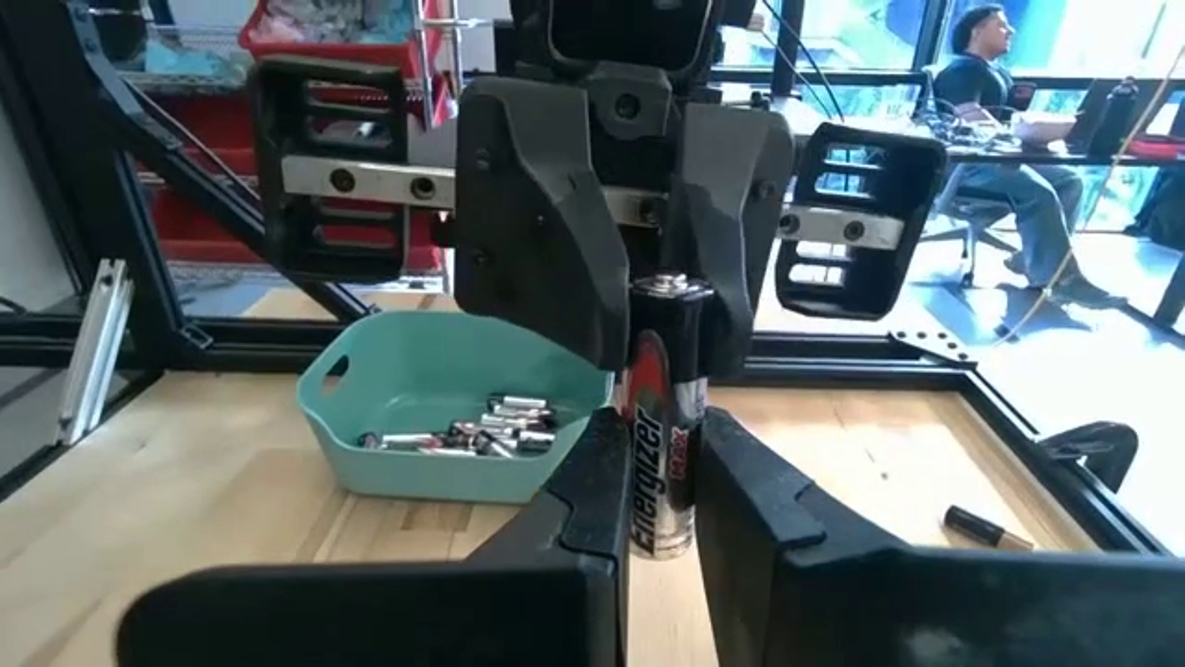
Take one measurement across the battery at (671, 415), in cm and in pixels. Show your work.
True size ≈ 1.3 cm
Edge pixels: (622, 412), (703, 418)
Size in pixels = √((703 − 622)² + (418 − 412)²) = 81 px
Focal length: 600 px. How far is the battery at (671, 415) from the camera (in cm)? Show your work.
Distance from the camera = focal length × true size ÷ size in pixels = 600 × 1.3 ÷ 81 = 9.6 cm
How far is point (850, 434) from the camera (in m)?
0.481
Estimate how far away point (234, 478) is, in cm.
42.1
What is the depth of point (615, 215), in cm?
16.4
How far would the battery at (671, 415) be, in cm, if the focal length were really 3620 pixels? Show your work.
Distance from the camera = focal length × true size ÷ size in pixels = 3620 × 1.3 ÷ 81 = 58.1 cm
